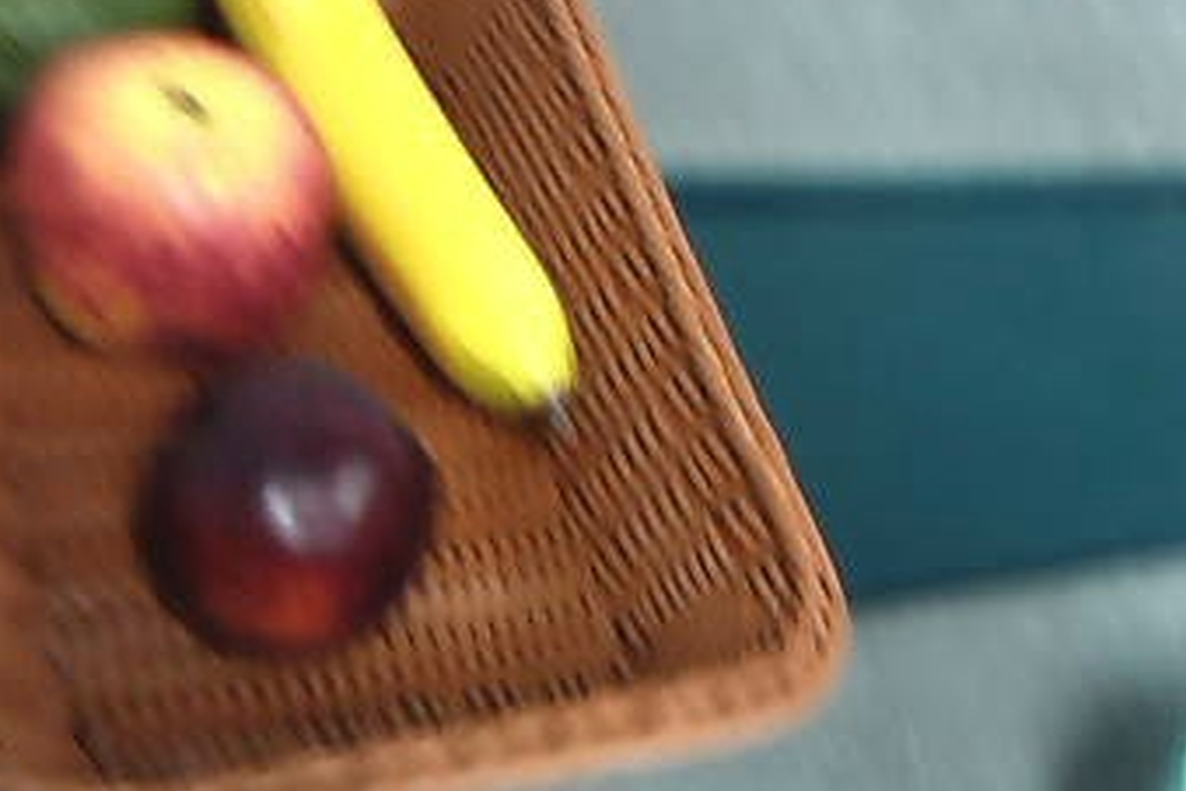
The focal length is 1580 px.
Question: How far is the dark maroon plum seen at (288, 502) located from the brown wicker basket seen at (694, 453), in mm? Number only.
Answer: 105

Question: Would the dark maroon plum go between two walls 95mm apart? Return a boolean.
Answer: true

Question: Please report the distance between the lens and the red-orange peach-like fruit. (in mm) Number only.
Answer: 349

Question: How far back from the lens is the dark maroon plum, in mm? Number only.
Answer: 327

